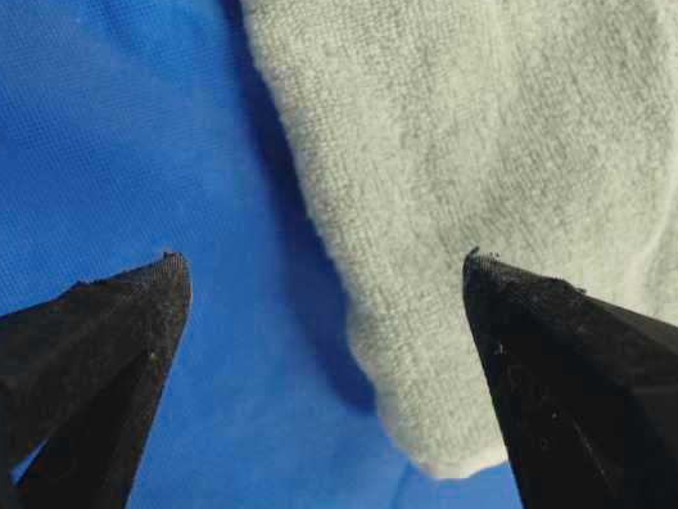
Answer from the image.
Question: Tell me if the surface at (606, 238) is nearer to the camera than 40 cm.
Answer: Yes

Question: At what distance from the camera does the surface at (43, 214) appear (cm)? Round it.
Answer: About 22 cm

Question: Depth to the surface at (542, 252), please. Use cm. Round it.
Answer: About 25 cm

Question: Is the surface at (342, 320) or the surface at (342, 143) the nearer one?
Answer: The surface at (342, 143)

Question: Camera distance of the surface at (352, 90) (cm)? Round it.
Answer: About 23 cm

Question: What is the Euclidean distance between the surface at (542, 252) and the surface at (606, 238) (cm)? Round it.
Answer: About 2 cm

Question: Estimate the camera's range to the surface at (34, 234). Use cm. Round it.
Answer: About 22 cm

